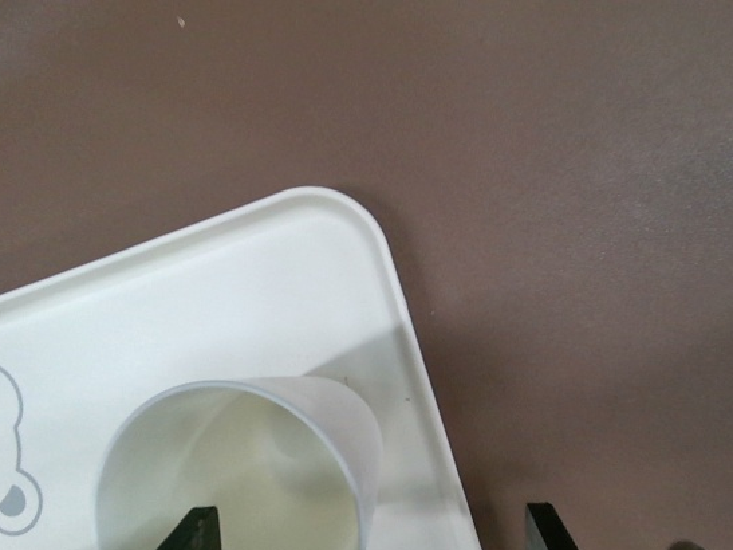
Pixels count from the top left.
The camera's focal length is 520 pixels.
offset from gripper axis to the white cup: left 3.9 centimeters and up 0.2 centimeters
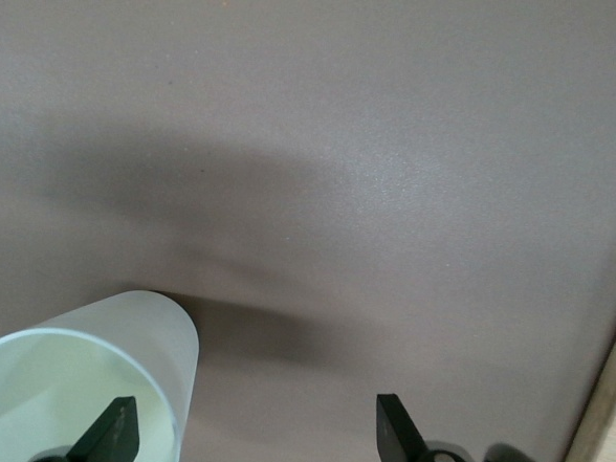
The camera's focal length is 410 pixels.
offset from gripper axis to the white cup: left 9.0 centimeters and up 0.4 centimeters
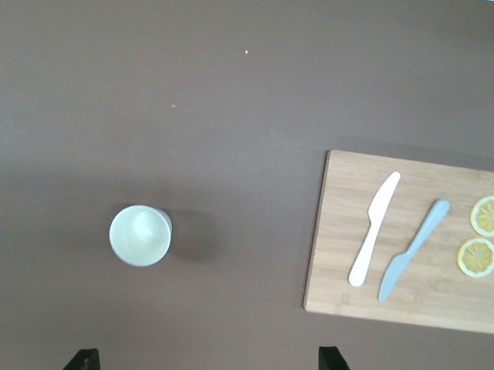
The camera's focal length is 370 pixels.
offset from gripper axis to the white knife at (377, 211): right 21.9 centimeters and up 2.7 centimeters
